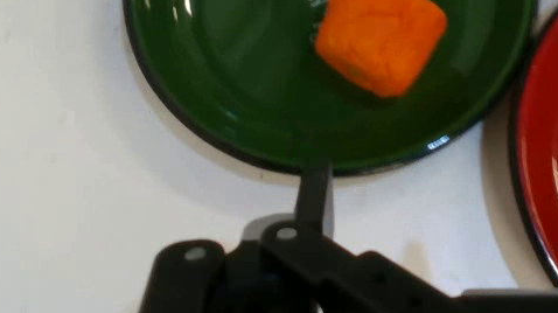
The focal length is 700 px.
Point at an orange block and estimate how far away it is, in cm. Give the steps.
Position in the image: (381, 30)
Edge pixels: (328, 6), (428, 61)
Apparent size = √((428 - 328)² + (61 - 6)²) = 114 px
Actual size ≈ 5.8 cm
Distance = focal length × actual size / apparent size = 700 × 5.8 / 114 = 35.6 cm
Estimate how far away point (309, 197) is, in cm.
14.7
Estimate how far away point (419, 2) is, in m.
0.347
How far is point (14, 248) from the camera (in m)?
0.361
